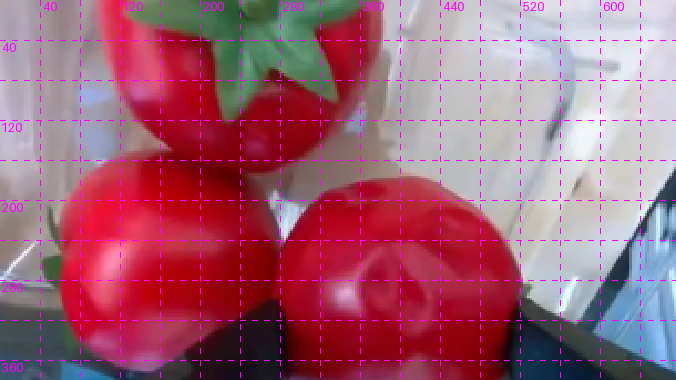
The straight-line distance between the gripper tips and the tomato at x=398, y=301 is 2.5 centimeters.
